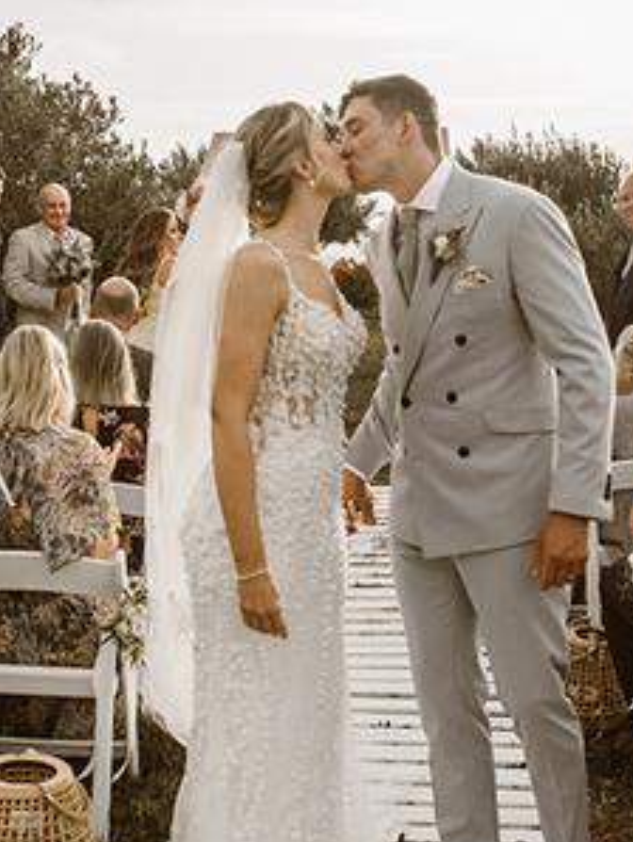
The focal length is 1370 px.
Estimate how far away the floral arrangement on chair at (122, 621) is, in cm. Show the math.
Opposite edges: (133, 577), (131, 664)
True size ≈ 28.2 cm
Apparent size = √((133 − 131)² + (664 − 577)²) = 87 px
Distance = focal length × true size ÷ apparent size = 1370 × 28.2 ÷ 87 = 444.1 cm
